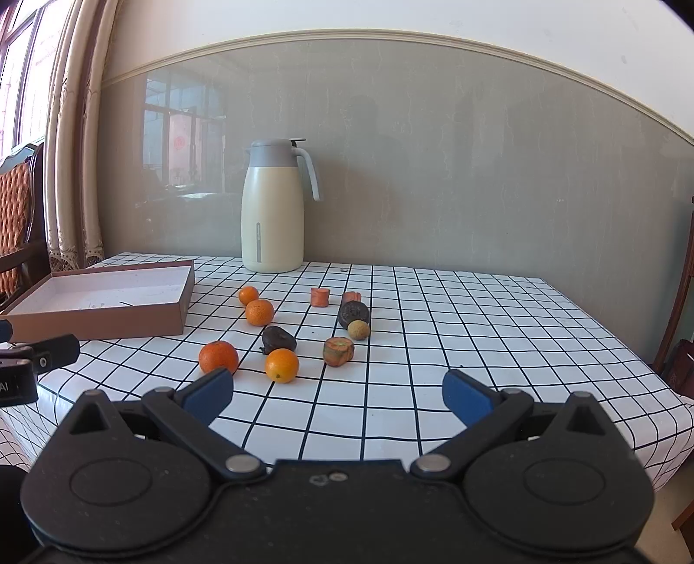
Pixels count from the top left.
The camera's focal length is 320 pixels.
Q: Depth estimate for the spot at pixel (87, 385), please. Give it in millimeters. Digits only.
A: 268
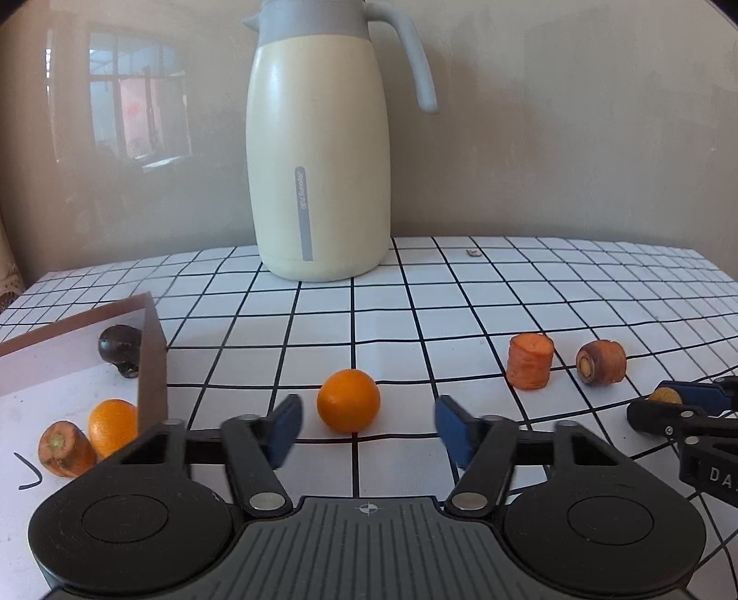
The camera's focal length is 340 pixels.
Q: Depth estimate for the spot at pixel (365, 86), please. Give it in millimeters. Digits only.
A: 235
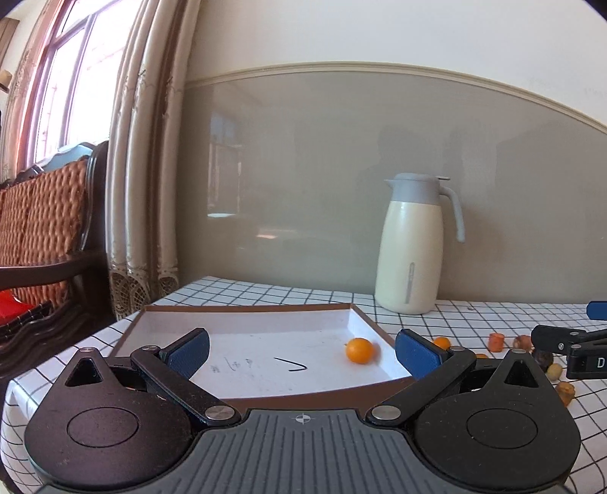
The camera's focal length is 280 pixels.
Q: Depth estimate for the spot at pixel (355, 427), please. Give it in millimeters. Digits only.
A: 56
